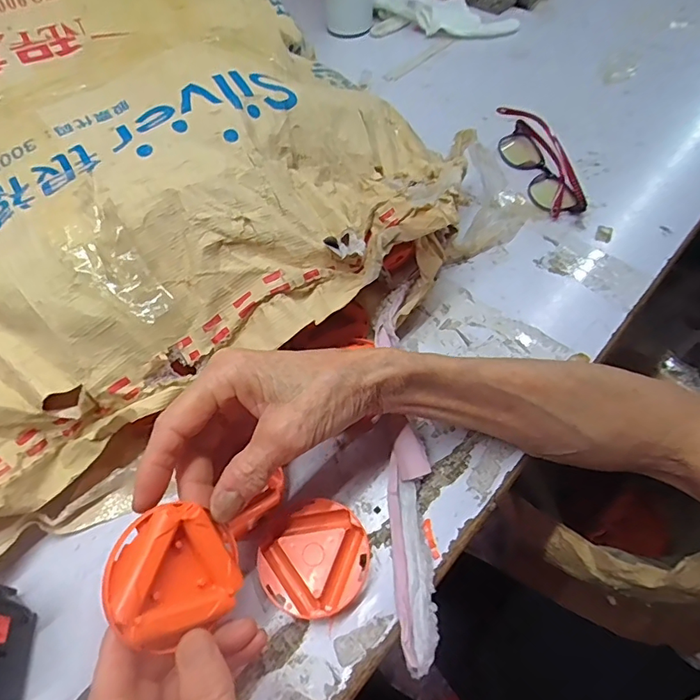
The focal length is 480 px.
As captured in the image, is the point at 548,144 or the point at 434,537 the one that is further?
the point at 548,144

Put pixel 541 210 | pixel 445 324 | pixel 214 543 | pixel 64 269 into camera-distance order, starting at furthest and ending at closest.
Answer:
pixel 541 210, pixel 445 324, pixel 64 269, pixel 214 543

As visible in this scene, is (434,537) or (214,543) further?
(434,537)

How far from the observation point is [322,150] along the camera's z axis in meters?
0.362

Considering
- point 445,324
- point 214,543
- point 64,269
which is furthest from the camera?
point 445,324

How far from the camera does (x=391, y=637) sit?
0.267 m

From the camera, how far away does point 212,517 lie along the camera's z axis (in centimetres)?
24.2

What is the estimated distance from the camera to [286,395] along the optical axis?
243mm

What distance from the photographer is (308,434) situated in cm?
24.0

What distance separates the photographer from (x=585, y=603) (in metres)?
0.797

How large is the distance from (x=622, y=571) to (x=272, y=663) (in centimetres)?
39.0

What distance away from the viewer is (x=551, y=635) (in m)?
0.507

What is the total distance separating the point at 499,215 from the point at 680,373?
35.1cm

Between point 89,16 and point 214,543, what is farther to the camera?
point 89,16

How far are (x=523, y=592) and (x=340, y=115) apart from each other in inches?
20.60

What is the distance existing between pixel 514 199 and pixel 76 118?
1.210 feet

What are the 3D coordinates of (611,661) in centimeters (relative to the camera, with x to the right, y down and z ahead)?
(25.9, 30.9, 47.6)

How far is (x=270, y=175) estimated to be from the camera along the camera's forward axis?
323mm

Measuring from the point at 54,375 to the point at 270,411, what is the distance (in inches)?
5.54

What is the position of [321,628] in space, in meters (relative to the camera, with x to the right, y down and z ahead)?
(-0.016, 0.158, 0.272)

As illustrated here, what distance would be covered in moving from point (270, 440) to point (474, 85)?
54.0 cm

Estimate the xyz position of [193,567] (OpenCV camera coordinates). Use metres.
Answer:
(-0.076, 0.106, 0.234)

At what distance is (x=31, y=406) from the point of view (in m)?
0.282
